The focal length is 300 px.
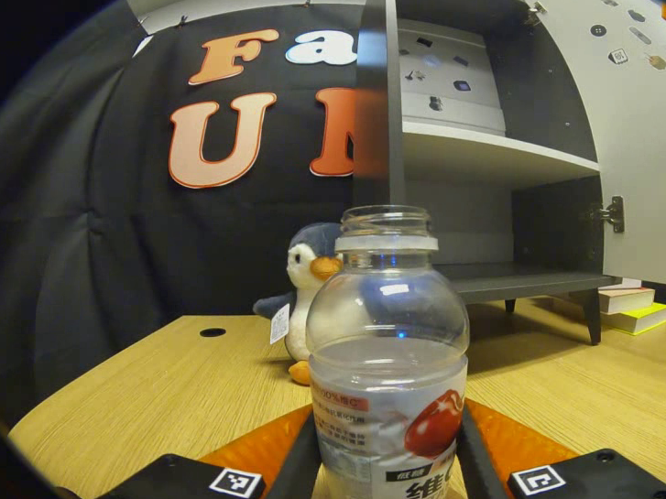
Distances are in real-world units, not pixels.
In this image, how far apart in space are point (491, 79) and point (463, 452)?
0.881m

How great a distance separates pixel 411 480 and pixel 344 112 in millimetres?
829

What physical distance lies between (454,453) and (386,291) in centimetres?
9.0

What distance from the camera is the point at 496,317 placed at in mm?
551

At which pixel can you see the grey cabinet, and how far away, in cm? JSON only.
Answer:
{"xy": [479, 140], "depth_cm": 28.7}

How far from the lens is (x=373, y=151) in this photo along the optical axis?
1.246ft

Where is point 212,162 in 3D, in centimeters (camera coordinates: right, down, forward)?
(-33.5, -27.1, 72.6)

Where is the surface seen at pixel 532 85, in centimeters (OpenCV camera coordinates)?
(41.4, -43.7, 44.2)

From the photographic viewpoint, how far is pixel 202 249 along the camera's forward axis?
0.739 meters

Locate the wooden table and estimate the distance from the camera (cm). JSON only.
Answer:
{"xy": [168, 396], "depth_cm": 29.8}

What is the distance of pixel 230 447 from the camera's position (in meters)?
0.086

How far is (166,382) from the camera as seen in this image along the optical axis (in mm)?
338

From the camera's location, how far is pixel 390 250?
10.3cm

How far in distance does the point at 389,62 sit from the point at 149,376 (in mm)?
586

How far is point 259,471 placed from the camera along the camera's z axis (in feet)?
0.233

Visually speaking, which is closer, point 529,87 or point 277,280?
point 529,87

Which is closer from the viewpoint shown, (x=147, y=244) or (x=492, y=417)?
(x=492, y=417)

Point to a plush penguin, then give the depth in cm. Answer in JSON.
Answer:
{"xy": [305, 287], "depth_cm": 37.4}

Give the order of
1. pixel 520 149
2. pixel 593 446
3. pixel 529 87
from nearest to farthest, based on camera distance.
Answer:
pixel 593 446, pixel 520 149, pixel 529 87

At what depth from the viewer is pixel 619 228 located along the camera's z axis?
26.9 cm
